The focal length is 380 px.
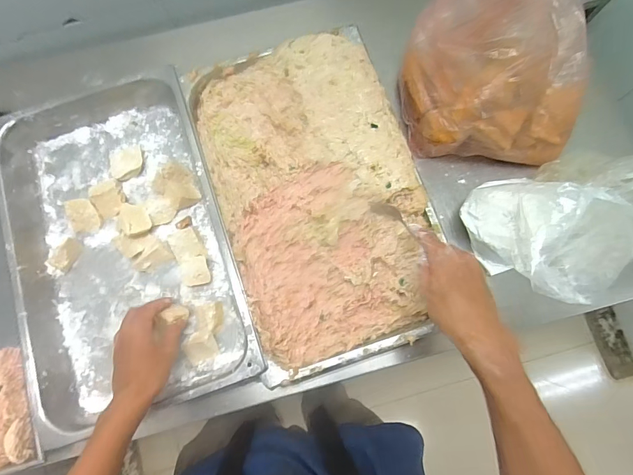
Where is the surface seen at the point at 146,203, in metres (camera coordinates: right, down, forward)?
(-0.291, -0.057, 0.643)

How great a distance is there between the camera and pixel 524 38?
527mm

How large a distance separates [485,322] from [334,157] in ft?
1.029

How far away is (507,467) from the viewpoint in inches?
14.22

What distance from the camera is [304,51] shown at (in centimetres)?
63.3

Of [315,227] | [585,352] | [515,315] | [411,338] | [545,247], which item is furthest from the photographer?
[585,352]

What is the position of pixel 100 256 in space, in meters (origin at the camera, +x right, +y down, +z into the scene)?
(-0.361, 0.031, 0.627)

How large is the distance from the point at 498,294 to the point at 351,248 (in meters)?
0.296

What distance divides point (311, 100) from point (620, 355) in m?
1.629

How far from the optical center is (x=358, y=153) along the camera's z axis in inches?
22.90

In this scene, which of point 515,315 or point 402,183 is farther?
point 515,315

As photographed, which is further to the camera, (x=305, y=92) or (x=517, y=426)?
(x=305, y=92)

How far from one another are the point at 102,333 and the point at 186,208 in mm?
238

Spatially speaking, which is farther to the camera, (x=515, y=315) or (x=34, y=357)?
(x=515, y=315)

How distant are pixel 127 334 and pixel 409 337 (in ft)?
1.266

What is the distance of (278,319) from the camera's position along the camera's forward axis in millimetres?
558

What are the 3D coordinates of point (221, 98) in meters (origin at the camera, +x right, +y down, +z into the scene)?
(-0.157, -0.230, 0.622)

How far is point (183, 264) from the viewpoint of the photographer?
609 millimetres

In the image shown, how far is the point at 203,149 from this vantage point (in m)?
0.605

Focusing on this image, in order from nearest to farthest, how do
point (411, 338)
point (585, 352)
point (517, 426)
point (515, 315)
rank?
point (517, 426), point (411, 338), point (515, 315), point (585, 352)

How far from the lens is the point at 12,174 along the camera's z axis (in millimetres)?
645

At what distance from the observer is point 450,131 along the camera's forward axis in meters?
0.608

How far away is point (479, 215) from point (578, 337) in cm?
135.9
